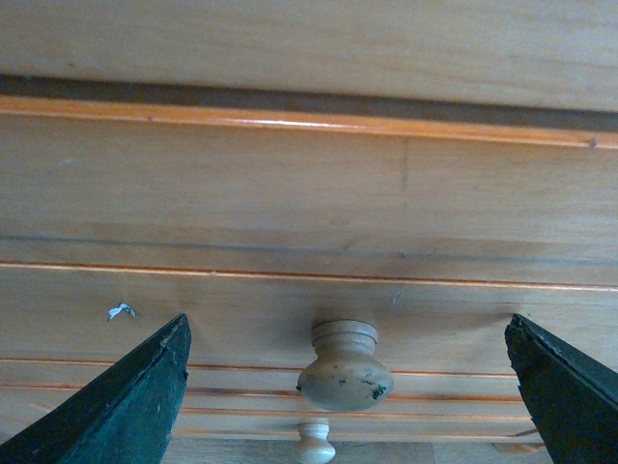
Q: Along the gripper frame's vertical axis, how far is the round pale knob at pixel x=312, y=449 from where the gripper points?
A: Down by 0.161 m.
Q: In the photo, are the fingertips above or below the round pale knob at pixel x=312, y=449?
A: Above.
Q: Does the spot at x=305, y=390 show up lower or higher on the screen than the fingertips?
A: Lower.
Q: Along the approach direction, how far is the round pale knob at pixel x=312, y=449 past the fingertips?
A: About 0.061 m.
